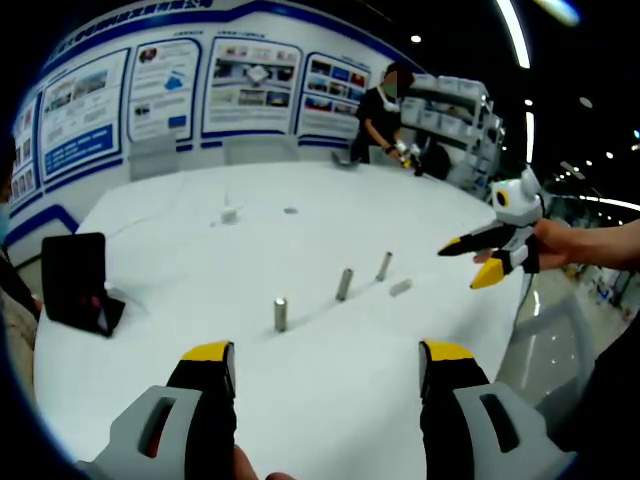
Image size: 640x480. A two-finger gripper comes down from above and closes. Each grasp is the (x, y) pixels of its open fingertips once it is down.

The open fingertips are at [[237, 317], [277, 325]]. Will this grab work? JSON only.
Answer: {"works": false, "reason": "finger_hits_object"}

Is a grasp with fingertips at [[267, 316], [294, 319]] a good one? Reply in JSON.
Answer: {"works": true}

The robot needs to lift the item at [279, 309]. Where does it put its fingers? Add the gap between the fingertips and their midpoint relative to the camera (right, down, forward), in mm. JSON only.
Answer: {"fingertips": [[268, 329], [292, 305]], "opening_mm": 49, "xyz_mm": [-52, 89, 248]}

